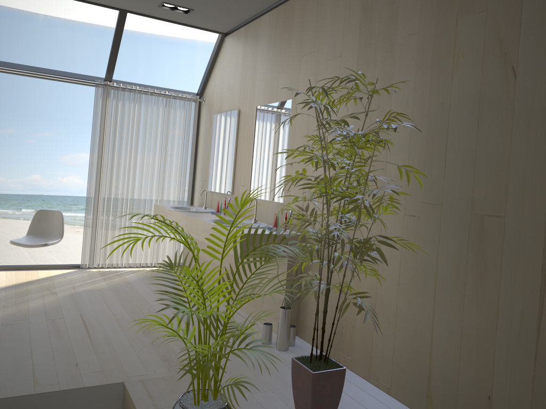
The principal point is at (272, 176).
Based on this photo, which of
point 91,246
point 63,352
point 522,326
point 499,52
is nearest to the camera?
point 522,326

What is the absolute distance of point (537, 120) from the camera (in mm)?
2039

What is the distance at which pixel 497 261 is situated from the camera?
216 centimetres

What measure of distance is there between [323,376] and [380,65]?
1.85m

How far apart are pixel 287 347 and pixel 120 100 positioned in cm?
342

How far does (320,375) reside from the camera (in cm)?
228

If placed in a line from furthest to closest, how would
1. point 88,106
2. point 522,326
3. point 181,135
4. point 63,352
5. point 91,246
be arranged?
point 88,106 > point 181,135 > point 91,246 > point 63,352 > point 522,326

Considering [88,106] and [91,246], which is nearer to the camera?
[91,246]

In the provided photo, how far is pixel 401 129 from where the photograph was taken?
276 centimetres

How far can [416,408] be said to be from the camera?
251cm

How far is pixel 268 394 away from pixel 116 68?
556 inches

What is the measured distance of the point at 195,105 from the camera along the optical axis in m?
5.73

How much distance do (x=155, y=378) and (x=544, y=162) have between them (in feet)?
7.45

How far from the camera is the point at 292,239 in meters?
3.53

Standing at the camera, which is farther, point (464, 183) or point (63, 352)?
point (63, 352)

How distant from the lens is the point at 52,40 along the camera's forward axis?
1429 centimetres

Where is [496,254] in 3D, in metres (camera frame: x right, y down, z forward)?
(1.02, 0.36, 2.17)

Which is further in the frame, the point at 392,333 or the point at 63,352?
the point at 63,352

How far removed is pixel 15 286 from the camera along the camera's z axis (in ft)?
14.2

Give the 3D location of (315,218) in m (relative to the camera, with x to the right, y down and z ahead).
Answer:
(0.21, 0.21, 2.30)

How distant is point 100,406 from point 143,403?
327mm

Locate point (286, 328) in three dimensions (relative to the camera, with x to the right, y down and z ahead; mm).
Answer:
(93, 1045, 3238)

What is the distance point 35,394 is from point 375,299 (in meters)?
1.91
